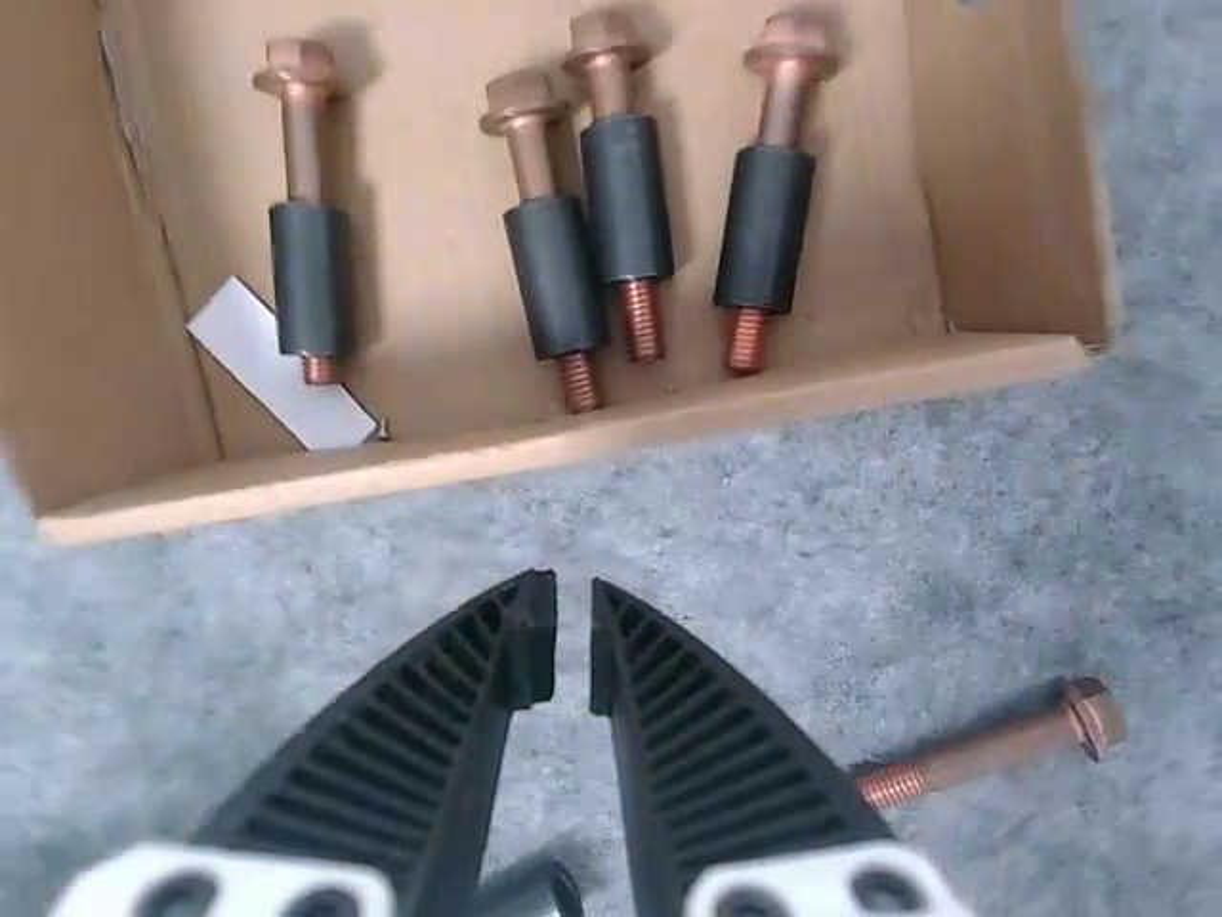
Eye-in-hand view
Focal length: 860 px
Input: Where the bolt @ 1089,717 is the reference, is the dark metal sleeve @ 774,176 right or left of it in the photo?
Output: Left
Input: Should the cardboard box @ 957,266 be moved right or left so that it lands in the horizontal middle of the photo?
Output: Left
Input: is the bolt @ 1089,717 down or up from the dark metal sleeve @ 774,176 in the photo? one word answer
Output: Down
